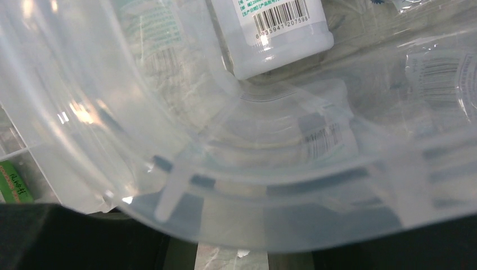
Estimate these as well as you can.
Going straight to the green packet at [14, 189] from the bottle at [275, 32], does the wrist move toward the image's right or left side?
left
Suppose the bottle at [275, 32] gets carried past the green packet at [14, 189] to its far side. Would it go right or left across the image?
left
